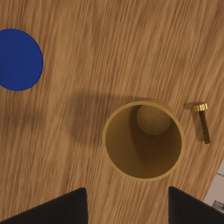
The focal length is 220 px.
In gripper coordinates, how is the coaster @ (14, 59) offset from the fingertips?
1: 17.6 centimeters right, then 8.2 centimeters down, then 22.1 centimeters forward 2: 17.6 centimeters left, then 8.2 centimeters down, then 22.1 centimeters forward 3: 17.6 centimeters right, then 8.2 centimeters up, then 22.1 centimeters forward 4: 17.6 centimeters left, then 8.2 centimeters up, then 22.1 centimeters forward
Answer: 4
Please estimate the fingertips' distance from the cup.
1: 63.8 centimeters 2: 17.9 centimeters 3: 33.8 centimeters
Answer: 2
